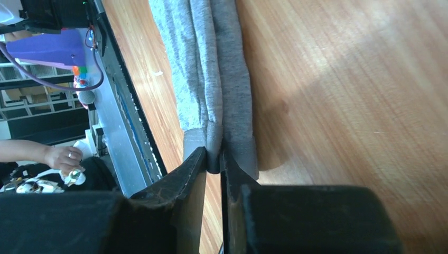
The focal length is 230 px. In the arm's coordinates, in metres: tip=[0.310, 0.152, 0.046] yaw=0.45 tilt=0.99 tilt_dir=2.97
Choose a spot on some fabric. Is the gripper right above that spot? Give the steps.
Fabric: at (198, 24)
Spot straight below the gripper: (212, 153)
Offset right in the picture ≈ -0.026 m
Offset up in the picture ≈ 0.079 m
Picture right, in the arm's axes = (cos(yaw), sin(yaw)) = (cos(0.45), sin(0.45)) = (0.900, 0.435)
Picture up, in the arm's axes = (-sin(yaw), cos(yaw)) = (-0.435, 0.900)
Move = offset right · picture right + offset up · picture up = -0.026 · (0.900, 0.435) + 0.079 · (-0.435, 0.900) = (-0.058, 0.060) m
Goal = tip + move = (0.310, 0.152) + (-0.058, 0.060) = (0.252, 0.212) m
Length of the move = √((-0.058)² + 0.060²) = 0.083 m
Lined up (within 0.02 m)? 0.083 ≥ 0.02, so no
